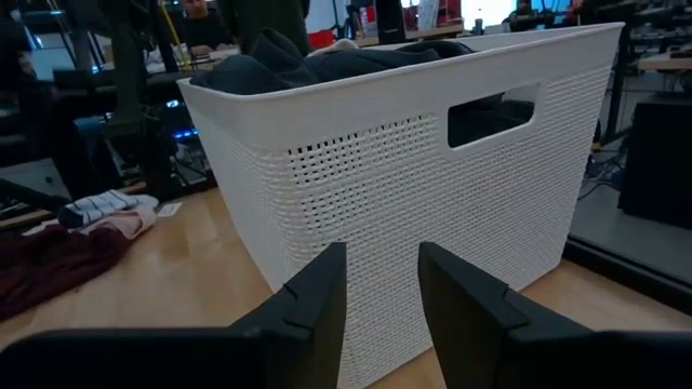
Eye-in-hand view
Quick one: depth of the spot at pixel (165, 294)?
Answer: roughly 40.7 cm
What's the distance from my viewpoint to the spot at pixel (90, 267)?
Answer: roughly 46.2 cm
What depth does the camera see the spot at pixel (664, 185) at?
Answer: roughly 160.9 cm
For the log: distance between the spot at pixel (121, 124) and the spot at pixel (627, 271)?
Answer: roughly 74.3 cm
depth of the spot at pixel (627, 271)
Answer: roughly 31.5 cm
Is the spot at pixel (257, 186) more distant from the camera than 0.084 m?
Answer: yes
